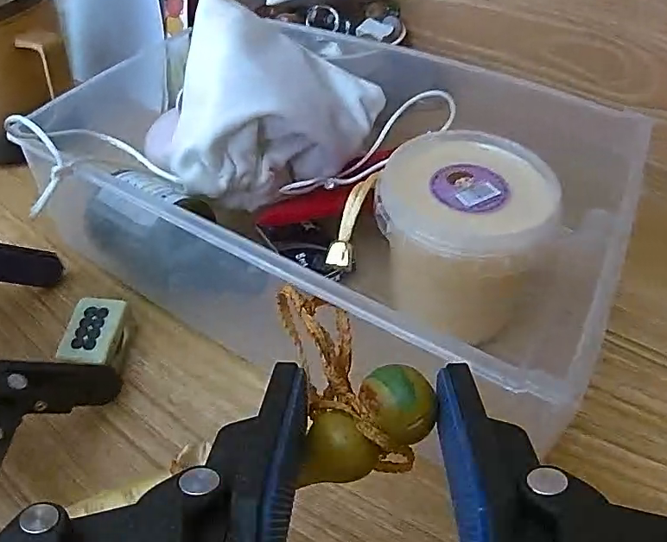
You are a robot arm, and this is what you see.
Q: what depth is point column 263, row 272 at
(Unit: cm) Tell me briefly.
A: It's 15.5 cm away.
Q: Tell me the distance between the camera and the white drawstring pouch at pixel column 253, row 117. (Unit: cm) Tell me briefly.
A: Depth: 21.2 cm.
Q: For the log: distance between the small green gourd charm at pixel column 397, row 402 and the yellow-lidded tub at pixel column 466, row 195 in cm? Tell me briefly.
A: Straight line: 9.9 cm.
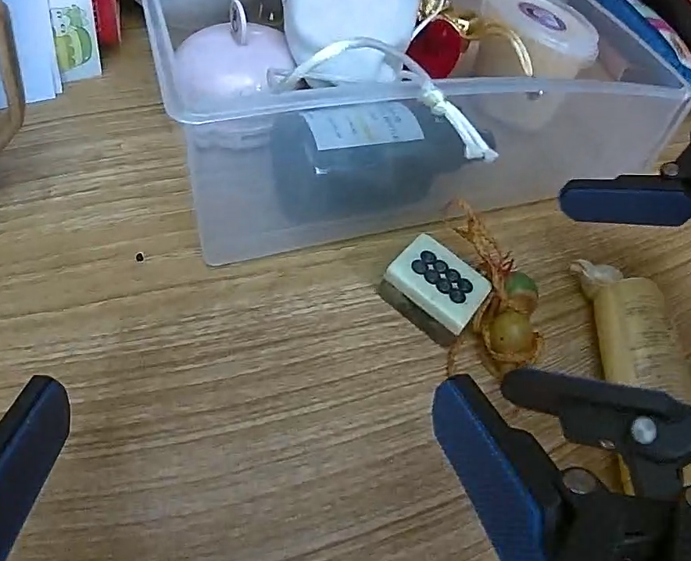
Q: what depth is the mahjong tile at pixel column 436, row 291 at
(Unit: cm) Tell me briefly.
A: It's 16.4 cm away.
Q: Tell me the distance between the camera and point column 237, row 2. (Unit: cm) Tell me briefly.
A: Depth: 16.9 cm.
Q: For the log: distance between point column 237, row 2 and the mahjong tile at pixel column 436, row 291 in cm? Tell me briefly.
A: Straight line: 13.7 cm.
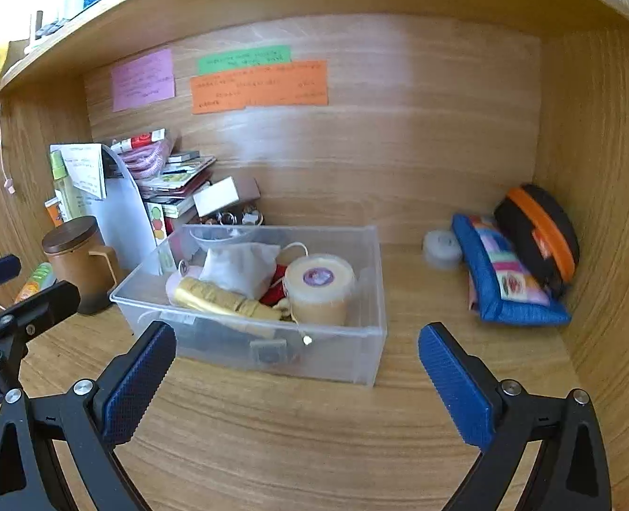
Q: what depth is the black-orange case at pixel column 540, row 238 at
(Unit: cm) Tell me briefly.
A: It's 24.5 cm away.
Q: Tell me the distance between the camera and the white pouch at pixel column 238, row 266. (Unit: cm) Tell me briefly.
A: Depth: 28.4 cm.
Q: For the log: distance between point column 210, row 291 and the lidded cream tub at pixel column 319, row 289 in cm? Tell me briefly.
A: Straight line: 10.1 cm.
